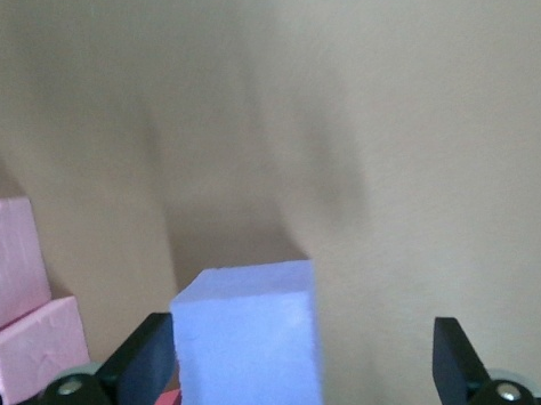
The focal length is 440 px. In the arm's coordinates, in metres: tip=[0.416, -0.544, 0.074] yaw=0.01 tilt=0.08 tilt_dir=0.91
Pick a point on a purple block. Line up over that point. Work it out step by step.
Purple block: pixel (248, 346)
Where the gripper would land: (304, 339)
Gap right in the image ≈ -0.020 m
Gap up in the image ≈ 0.002 m
Image right, in the arm's axes = (cos(yaw), sin(yaw)) = (cos(0.01), sin(0.01)) = (1.000, 0.010)
Image up, in the arm's axes = (-sin(yaw), cos(yaw)) = (-0.010, 1.000)
Move = gap right · image right + gap up · image up = -0.020 · (1.000, 0.010) + 0.002 · (-0.010, 1.000) = (-0.020, 0.002) m
New position = tip + move = (0.416, -0.544) + (-0.020, 0.002) = (0.396, -0.542) m
Length of the move = √((-0.020)² + 0.002²) = 0.02010 m
Lined up before moving (within 0.02 m)? 0.02010 ≥ 0.02, so no
